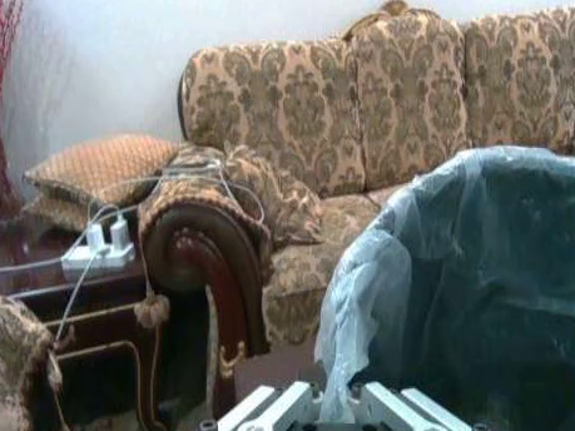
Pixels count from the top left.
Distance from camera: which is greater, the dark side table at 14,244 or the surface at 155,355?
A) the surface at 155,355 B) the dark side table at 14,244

B

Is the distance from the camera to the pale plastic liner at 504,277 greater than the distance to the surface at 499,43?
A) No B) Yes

A

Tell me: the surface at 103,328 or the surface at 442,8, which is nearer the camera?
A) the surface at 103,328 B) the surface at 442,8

A

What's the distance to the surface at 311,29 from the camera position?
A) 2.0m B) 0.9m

A

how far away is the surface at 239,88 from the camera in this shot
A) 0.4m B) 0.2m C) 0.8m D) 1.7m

D

